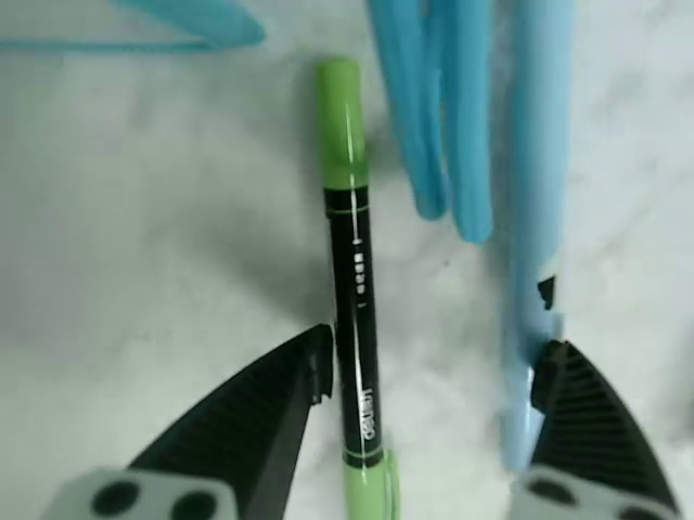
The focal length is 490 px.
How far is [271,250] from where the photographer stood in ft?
0.443

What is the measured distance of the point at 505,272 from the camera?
139mm

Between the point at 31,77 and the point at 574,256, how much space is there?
14.6 cm

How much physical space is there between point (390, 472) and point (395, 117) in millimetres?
113

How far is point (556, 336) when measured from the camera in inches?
5.66

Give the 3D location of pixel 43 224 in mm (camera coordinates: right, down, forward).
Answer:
(-84, -9, 131)

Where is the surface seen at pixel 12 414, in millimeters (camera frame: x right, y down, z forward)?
(-111, 49, 156)

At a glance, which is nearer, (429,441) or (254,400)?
(254,400)

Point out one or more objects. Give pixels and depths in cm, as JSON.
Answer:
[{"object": "pen", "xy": [354, 282], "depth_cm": 12.9}, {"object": "blue straps", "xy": [433, 120], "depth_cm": 11.5}]

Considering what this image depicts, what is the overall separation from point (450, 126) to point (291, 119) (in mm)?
39

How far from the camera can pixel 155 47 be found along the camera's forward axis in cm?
11.6

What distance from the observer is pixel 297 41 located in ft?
0.380

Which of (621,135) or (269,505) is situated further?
(621,135)

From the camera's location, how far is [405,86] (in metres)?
0.110

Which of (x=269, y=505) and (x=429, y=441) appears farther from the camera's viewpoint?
(x=429, y=441)

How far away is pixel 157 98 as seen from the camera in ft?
0.393

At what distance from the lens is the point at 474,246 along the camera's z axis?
0.136 metres
